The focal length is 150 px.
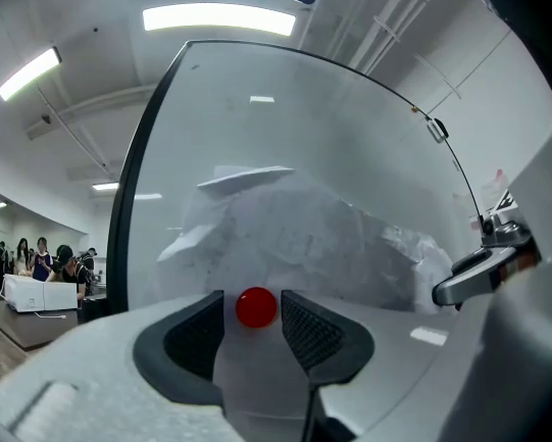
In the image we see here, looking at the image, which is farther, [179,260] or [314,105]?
[314,105]

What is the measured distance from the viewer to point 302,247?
0.427 feet

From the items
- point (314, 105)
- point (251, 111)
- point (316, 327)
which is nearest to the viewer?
point (316, 327)

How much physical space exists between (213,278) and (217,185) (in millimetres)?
74

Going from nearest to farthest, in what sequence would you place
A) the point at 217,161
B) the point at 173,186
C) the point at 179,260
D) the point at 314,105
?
1. the point at 179,260
2. the point at 173,186
3. the point at 217,161
4. the point at 314,105

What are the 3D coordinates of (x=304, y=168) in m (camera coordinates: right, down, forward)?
(0.033, -0.059, 0.170)

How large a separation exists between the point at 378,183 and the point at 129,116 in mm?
3074

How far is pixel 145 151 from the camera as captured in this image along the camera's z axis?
124 millimetres

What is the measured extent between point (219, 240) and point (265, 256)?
3.9cm

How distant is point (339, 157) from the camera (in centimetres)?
19.4

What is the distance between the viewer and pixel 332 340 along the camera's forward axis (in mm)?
56

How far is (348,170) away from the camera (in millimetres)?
190

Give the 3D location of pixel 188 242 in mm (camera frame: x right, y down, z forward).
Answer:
(-68, 17, 108)

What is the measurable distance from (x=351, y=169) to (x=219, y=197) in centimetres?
17.2

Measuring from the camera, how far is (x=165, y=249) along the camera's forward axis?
10.5 centimetres

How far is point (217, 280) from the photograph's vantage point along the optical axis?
10.6cm

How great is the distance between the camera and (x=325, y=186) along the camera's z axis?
0.170 metres

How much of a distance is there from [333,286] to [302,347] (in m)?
0.066

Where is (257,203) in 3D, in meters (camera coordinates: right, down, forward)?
(-0.015, -0.014, 0.126)

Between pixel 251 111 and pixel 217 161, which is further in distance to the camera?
pixel 251 111

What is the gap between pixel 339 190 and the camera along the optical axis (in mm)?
174

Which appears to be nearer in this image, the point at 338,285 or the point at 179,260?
the point at 179,260

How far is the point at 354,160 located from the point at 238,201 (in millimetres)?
178
